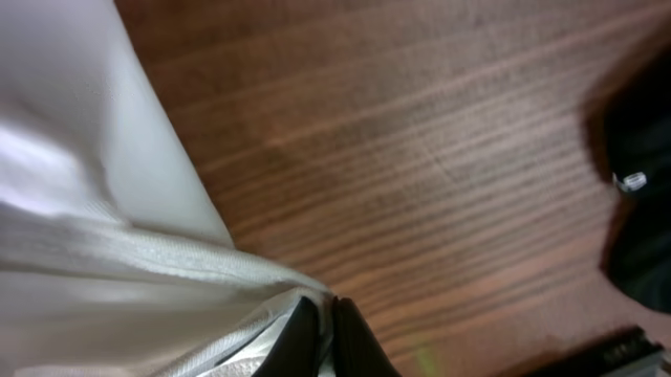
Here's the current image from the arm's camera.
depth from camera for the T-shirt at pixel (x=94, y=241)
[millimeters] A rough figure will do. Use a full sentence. Looking through the camera, the T-shirt at pixel (x=94, y=241) is about 109 millimeters away.
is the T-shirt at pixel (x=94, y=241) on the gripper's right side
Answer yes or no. No
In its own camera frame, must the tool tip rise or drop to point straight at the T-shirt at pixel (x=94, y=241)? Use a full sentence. As shown by the wrist cam, the gripper reaches the T-shirt at pixel (x=94, y=241) in aim by moving up.
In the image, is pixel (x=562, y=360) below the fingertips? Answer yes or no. Yes.
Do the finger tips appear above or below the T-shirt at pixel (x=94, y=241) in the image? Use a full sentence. The finger tips appear below the T-shirt at pixel (x=94, y=241) in the image.
